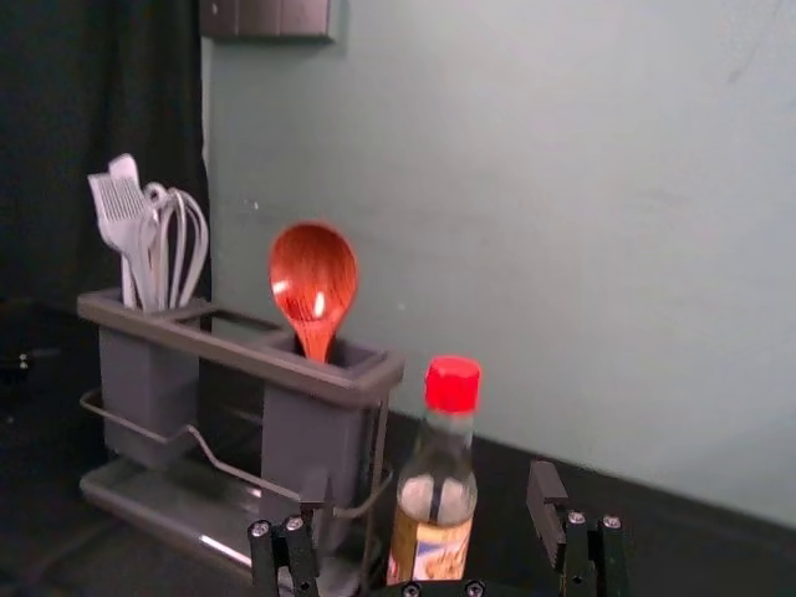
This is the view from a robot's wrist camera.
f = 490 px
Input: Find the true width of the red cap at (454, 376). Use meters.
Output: 0.029 m
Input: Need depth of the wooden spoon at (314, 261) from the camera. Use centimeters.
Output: 32.0 cm
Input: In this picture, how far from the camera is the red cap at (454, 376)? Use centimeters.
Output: 26.0 cm
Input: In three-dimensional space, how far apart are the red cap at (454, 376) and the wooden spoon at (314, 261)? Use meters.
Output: 0.123 m
